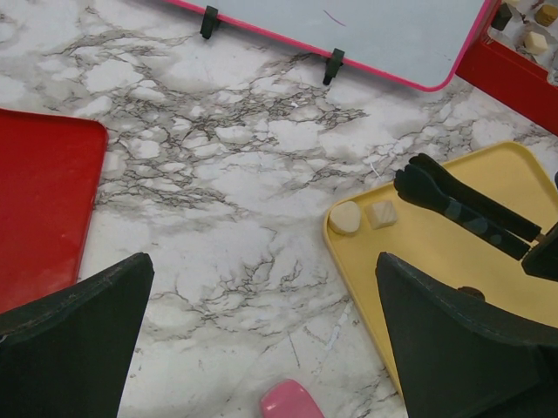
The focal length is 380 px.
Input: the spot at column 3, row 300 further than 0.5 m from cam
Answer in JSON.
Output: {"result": false}
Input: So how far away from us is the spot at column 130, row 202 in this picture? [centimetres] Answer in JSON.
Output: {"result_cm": 36.0}
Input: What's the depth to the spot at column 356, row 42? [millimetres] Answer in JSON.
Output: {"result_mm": 436}
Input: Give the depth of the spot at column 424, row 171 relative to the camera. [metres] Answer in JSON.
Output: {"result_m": 0.309}
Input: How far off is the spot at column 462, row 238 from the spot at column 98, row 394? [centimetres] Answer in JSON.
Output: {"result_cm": 40.2}
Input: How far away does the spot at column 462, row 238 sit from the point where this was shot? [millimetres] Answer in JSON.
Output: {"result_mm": 415}
